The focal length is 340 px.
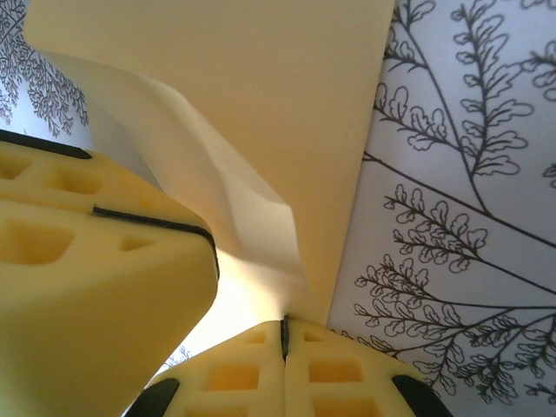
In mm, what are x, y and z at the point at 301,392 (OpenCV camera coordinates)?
(4, 32, 58)

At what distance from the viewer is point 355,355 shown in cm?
7.0

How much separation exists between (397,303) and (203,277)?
0.135ft

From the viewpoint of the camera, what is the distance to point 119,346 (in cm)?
5.1

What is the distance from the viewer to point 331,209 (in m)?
0.07

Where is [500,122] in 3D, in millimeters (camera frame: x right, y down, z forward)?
(34, -13, 52)

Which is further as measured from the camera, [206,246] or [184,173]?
[184,173]

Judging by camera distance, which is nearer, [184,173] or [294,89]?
[294,89]

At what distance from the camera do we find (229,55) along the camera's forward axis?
6.9 cm

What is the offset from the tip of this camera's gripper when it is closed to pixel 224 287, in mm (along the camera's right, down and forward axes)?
(-18, -12, 8)

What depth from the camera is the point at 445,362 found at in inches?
2.77

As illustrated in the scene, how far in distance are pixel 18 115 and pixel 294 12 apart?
5.80 inches

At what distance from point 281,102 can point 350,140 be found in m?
0.02

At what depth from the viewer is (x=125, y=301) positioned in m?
0.05

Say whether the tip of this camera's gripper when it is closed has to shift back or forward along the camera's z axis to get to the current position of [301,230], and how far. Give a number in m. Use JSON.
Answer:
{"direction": "back", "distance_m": 0.018}

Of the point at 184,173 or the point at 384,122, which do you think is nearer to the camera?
the point at 384,122

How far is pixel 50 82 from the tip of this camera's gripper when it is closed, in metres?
0.12

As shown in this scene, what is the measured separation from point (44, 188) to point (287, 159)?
4.6 cm

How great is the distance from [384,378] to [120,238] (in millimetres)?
52

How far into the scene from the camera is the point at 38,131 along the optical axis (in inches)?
5.62

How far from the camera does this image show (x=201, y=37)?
7.1cm

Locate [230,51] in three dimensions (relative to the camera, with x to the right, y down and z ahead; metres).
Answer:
(-0.010, -0.032, 0.069)

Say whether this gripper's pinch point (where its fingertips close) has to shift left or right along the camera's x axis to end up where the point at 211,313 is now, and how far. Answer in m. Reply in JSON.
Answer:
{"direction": "left", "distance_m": 0.024}

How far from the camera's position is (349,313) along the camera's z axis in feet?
0.26
